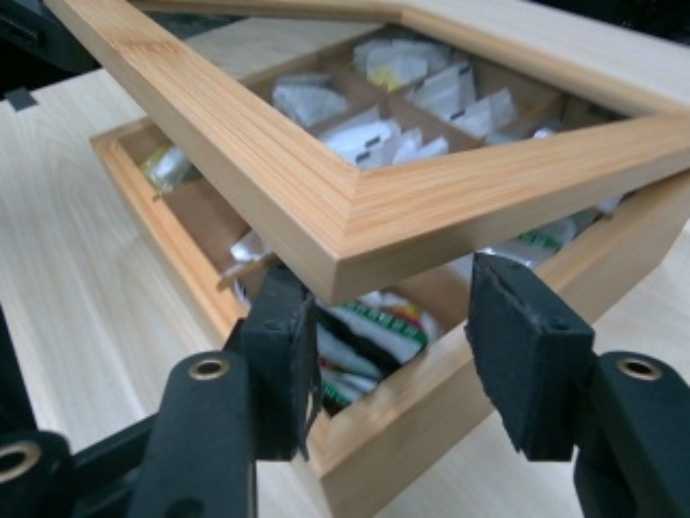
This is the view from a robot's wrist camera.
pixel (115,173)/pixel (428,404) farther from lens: Pixel (115,173).
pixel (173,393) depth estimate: 63 millimetres.
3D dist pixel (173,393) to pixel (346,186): 51 millimetres.
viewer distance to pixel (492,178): 114 millimetres.
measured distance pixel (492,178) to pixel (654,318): 184 millimetres.
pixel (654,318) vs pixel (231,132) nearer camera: Pixel (231,132).
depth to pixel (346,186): 94 millimetres.
